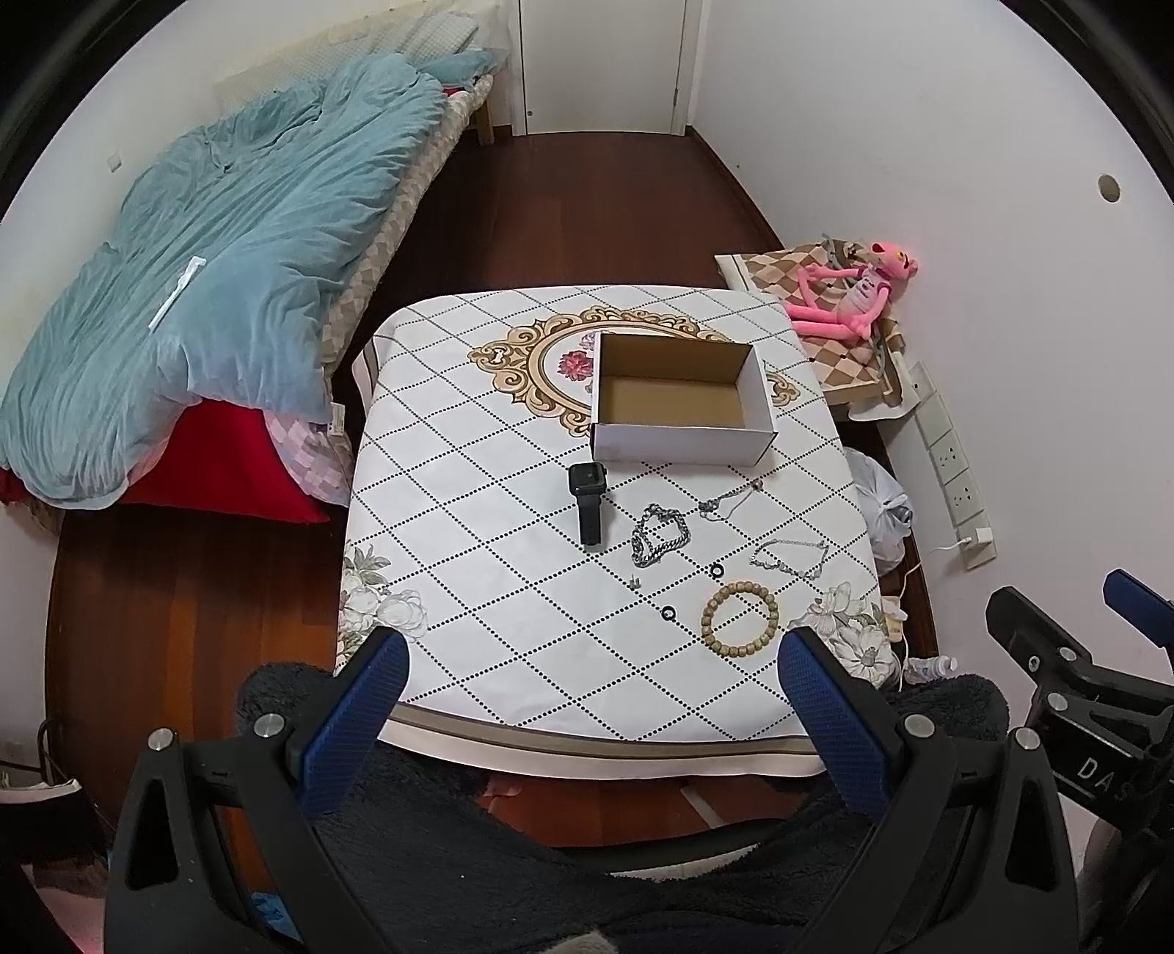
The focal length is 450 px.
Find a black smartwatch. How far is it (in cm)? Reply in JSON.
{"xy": [588, 478], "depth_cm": 40.7}
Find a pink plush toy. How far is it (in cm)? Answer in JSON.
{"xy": [866, 299], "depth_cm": 76.3}
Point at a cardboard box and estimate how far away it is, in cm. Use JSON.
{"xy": [666, 398], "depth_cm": 50.1}
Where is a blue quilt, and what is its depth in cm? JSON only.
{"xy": [283, 190], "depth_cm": 56.8}
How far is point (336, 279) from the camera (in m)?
0.546
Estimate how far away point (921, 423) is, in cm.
76.1
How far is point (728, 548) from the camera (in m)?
0.430
